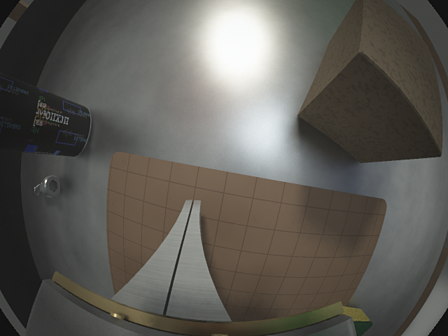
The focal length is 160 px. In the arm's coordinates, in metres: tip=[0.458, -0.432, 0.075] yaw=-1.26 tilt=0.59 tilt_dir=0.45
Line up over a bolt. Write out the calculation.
Bolt: pixel (48, 187)
Where the gripper would land: (198, 198)
Offset right in the picture ≈ -0.175 m
Offset up in the picture ≈ -0.003 m
Picture right, in the arm's axes = (cos(yaw), sin(yaw)) = (cos(-1.26), sin(-1.26)) = (0.306, -0.952)
Picture up, in the arm's axes = (-sin(yaw), cos(yaw)) = (0.952, 0.306)
Move = offset right × picture right + offset up × picture up = -0.175 × (0.306, -0.952) + (-0.003) × (0.952, 0.306) = (-0.056, 0.166) m
Goal = tip + move = (0.458, -0.432) + (-0.056, 0.166) = (0.402, -0.266) m
Distance to move = √((-0.056)² + 0.166²) = 0.175 m
Already lined up (within 0.02 m)? 0.175 ≥ 0.02, so no
